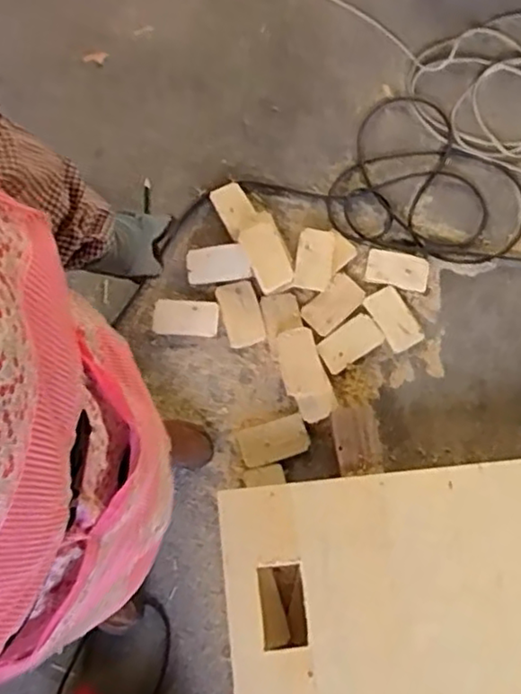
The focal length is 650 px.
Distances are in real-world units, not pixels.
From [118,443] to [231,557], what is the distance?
0.781m

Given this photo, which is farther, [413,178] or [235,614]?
[413,178]

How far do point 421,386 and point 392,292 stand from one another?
0.215 meters

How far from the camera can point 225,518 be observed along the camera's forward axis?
4.049 feet

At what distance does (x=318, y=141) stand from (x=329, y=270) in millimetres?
326

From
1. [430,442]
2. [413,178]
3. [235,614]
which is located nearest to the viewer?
[235,614]

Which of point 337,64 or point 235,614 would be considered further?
point 337,64

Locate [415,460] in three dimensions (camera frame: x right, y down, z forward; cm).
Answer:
(31.7, 23.1, 131.8)

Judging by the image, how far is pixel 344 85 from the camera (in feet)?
5.022

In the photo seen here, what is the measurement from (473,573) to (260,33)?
4.298 ft

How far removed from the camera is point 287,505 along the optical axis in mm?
1229

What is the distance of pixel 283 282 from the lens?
1.375 metres

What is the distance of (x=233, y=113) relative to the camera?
153.8cm

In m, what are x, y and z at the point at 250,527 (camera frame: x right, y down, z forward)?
(-0.020, 0.344, 1.223)

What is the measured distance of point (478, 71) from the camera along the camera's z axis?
60.96 inches

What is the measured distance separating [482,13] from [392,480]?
3.752 feet

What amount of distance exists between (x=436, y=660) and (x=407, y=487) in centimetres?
30.8

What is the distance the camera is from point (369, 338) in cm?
138.3

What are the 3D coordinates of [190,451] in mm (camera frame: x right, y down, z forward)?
(-139, 208, 1285)

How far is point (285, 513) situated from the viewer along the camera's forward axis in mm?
1226

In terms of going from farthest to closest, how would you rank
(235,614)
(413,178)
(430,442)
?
1. (413,178)
2. (430,442)
3. (235,614)

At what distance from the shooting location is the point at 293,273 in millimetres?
1373

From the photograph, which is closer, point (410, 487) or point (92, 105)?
point (410, 487)
